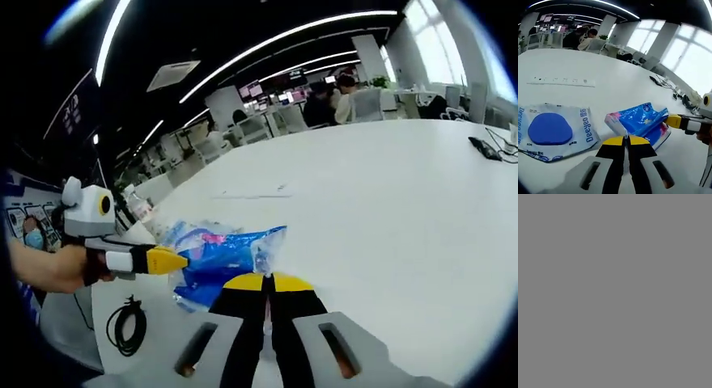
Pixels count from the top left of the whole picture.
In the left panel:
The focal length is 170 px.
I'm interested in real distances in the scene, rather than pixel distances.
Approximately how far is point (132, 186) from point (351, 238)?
530 millimetres

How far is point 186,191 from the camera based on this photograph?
2.362 ft

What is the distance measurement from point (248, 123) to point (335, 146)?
2.512m

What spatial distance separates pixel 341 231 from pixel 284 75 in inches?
132.35

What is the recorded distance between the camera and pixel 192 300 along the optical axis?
14.5 cm

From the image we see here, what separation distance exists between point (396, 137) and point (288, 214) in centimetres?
45.4

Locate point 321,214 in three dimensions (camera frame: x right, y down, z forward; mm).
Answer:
(92, 28, 278)

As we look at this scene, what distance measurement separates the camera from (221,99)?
475.6cm

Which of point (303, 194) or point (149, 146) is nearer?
point (303, 194)

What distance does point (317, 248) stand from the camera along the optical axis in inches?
8.65

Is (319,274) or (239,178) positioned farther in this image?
(239,178)

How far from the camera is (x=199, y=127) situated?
4842 mm

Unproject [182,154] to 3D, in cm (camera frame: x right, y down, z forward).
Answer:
(-267.0, -137.3, 484.7)

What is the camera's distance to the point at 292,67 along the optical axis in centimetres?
425.7

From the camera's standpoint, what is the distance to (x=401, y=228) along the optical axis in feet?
0.589

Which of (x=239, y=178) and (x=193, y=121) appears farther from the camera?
(x=193, y=121)

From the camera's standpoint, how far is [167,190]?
2.015 m

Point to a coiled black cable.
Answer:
(122, 327)
